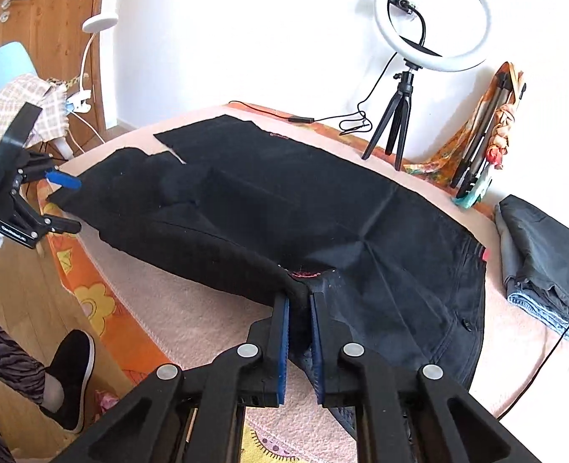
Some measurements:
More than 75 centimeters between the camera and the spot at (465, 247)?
no
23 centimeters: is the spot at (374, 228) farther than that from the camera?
yes
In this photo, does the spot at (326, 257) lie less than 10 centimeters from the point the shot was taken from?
no
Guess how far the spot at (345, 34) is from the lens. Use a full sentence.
The depth at the spot at (345, 34) is 48.7 centimeters.
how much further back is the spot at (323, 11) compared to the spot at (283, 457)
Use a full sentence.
The offset in depth of the spot at (323, 11) relative to the spot at (283, 457) is 33.9 centimeters.
